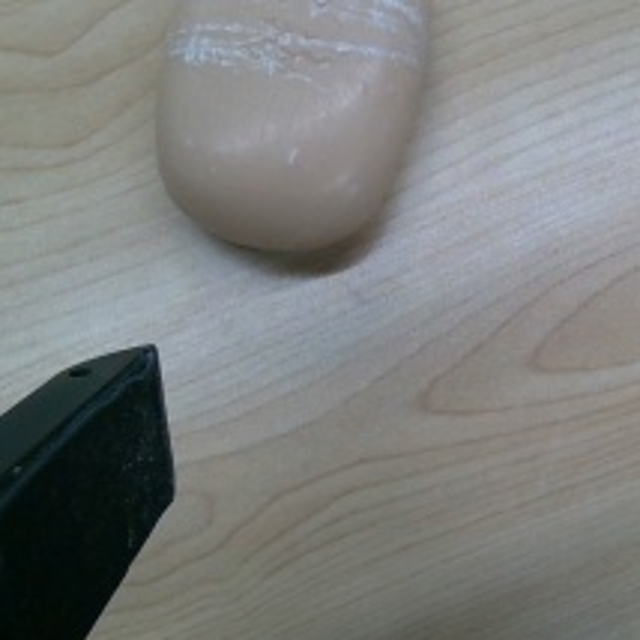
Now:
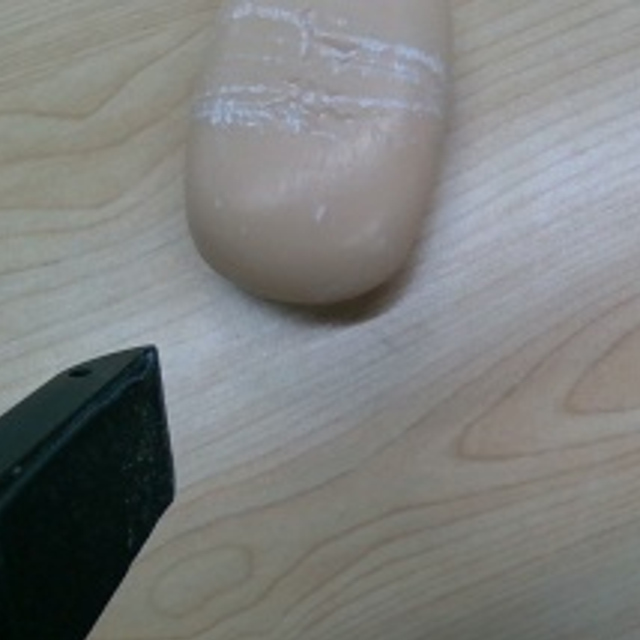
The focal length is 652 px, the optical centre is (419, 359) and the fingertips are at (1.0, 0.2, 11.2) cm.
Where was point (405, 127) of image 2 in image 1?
[381, 74]
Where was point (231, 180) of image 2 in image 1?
[203, 120]
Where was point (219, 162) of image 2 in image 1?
[192, 101]
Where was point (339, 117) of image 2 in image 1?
[315, 61]
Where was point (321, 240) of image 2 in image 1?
[293, 185]
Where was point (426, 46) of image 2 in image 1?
out of view
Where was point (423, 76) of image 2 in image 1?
[401, 25]
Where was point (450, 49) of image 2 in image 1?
[429, 5]
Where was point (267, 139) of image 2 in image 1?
[241, 79]
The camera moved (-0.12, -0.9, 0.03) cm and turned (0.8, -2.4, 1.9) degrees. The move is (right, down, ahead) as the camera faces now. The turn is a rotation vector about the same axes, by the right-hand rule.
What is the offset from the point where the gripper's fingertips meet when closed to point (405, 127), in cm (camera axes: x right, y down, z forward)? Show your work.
Same point in image 1: (381, 74)
Lens distortion: small
With the camera's turn undone = (381, 74) rotated by (-0.8, 2.4, -1.9) degrees = (399, 86)
Shift in y = 86 − 127 = -41 px
Pixels from centre = 86 − 359 = -273 px
Depth = (focal length × move down − pixels from centre × move ahead) / shift = (652 × (-0.9) − (-273) × 0.03) / (-41) = (-586.8 − (-8.19)) / (-41) = -578.61 / (-41) = 14.1 cm
Right of the camera = (x − centre x) × depth / focal length = (405 − 419) × 14.1 / 652 = -0.3 cm
Down from the camera = (y − centre y) × depth / focal length = (127 − 359) × 14.1 / 652 = -5.0 cm
From the fingertips = (right, down, depth) − fingertips = (-0.3, -5.0, 14.1) − (1.0, 0.2, 11.2) = (-1.3, -5.2, 2.9) cm
If I closed now, would that point be between the fingertips? no
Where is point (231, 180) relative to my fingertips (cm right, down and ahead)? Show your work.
Same point in image 1: (203, 120)
Lens distortion: small
With the camera's turn undone = (203, 120) rotated by (-0.8, 2.4, -1.9) degrees = (226, 140)
Shift in y = 140 − 180 = -40 px
Pixels from centre = 140 − 359 = -219 px
Depth = (focal length × move down − pixels from centre × move ahead) / shift = (652 × (-0.9) − (-219) × 0.03) / (-40) = (-586.8 − (-6.57)) / (-40) = -580.23 / (-40) = 14.5 cm
Right of the camera = (x − centre x) × depth / focal length = (231 − 419) × 14.5 / 652 = -4.2 cm
Down from the camera = (y − centre y) × depth / focal length = (180 − 359) × 14.5 / 652 = -4.0 cm
From the fingertips = (right, down, depth) − fingertips = (-4.2, -4.0, 14.5) − (1.0, 0.2, 11.2) = (-5.2, -4.2, 3.3) cm
If I closed now, would that point be between the fingertips? no
